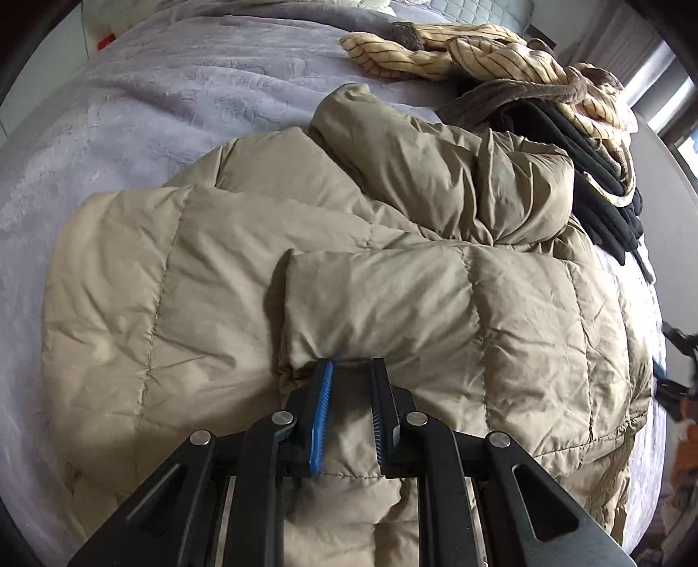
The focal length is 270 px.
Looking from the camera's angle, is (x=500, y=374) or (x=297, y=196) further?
(x=297, y=196)

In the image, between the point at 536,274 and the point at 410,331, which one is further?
the point at 536,274

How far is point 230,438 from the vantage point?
2.67 inches

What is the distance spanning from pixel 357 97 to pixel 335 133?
0.121ft

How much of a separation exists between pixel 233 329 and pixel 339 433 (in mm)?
62

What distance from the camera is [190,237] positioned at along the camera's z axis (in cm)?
10.9

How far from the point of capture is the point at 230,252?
0.365 ft

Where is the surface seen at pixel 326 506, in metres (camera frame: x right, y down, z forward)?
(-0.010, 0.087, 0.085)

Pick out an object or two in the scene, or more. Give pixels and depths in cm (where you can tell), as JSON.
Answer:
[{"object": "beige puffer jacket", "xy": [392, 305], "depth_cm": 11.2}, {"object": "grey blanket", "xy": [130, 109]}]

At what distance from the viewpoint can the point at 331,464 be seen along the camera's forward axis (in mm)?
91

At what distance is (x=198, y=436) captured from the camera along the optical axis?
6.2 centimetres

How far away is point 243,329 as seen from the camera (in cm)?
10.8

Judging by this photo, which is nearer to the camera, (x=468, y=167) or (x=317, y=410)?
(x=317, y=410)

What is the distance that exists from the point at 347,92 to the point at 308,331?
16.7cm

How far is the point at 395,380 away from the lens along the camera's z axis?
0.109 m

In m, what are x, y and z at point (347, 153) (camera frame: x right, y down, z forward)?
(-0.002, -0.086, 0.145)

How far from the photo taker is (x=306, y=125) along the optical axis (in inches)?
8.61

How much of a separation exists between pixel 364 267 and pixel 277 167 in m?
0.076
